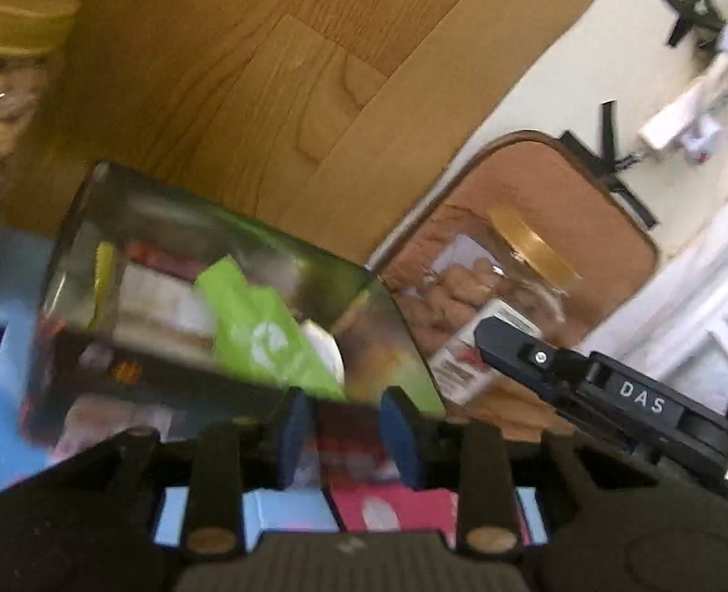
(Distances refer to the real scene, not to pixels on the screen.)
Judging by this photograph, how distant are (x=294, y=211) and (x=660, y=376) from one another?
52.0 cm

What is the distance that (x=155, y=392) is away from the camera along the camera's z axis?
16.3 centimetres

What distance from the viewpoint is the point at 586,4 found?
28.4 cm

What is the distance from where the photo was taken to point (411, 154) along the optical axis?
35.3 cm

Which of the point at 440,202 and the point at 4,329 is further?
the point at 440,202

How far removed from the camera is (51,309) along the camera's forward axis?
13.4 cm

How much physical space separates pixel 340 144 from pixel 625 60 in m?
0.262

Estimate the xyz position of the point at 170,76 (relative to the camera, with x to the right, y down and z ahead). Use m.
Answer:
(-0.123, -0.140, 0.262)

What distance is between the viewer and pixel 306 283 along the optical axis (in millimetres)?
292

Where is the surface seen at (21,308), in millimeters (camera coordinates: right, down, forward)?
(-183, 8, 205)

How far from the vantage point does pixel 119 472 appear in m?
0.073

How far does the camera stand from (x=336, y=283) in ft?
1.007

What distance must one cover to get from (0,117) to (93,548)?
0.174 m

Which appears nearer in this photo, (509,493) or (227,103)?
(509,493)

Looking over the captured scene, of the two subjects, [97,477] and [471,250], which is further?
[471,250]

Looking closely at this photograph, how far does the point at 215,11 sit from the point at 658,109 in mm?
398

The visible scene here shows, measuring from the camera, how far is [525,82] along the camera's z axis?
32.8 cm

